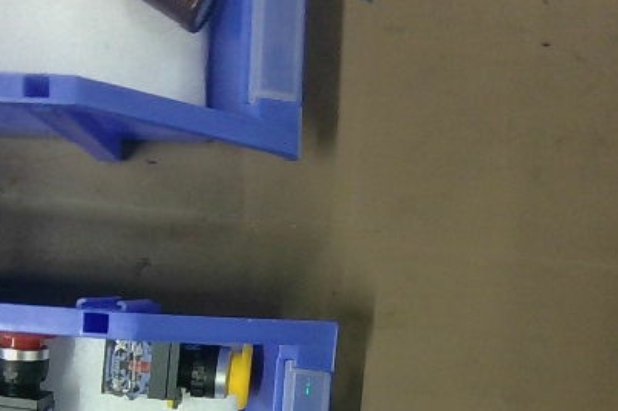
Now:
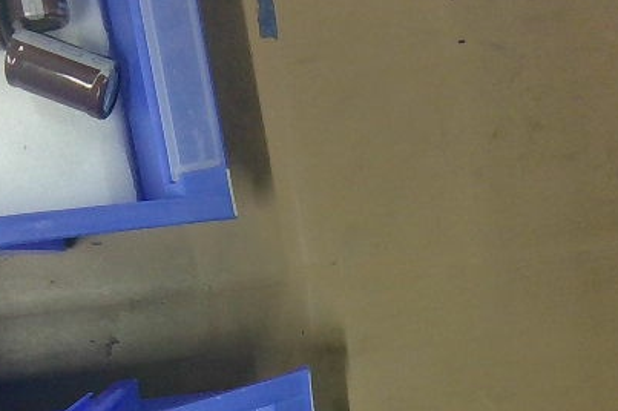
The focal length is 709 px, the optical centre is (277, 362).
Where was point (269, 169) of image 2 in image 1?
[335, 126]
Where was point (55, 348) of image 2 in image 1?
[87, 257]
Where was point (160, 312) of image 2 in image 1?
[198, 242]
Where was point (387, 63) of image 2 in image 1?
[470, 49]
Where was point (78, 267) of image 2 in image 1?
[128, 181]
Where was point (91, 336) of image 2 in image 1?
[125, 252]
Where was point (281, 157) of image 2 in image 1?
[350, 116]
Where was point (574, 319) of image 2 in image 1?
[599, 336]
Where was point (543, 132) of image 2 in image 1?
[605, 148]
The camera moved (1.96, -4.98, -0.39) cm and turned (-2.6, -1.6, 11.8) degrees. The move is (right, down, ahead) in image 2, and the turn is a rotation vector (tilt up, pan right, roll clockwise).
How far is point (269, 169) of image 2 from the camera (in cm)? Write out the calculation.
In image 1: (335, 126)
Lens distortion: small
With the camera's turn undone = (335, 126) rotated by (2.6, 1.6, -11.8) degrees = (302, 80)
Shift in y = 80 - 169 = -89 px
Pixels from centre = 80 - 362 = -282 px
Depth = (focal length · move down - pixels from centre · move ahead) / shift = (709 · (-4.98) - (-282) · (-0.39)) / (-89) = (-3530.82 - 109.98) / (-89) = -3640.8 / (-89) = 40.9 cm
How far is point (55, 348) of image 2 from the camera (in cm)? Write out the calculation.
In image 1: (87, 257)
Lens distortion: small
With the camera's turn undone = (87, 257) rotated by (2.6, 1.6, -11.8) degrees = (86, 264)
Shift in y = 264 - 348 = -84 px
Pixels from centre = 264 - 362 = -98 px
Depth = (focal length · move down - pixels from centre · move ahead) / shift = (709 · (-4.98) - (-98) · (-0.39)) / (-84) = (-3530.82 - 38.22) / (-84) = -3569.04 / (-84) = 42.5 cm
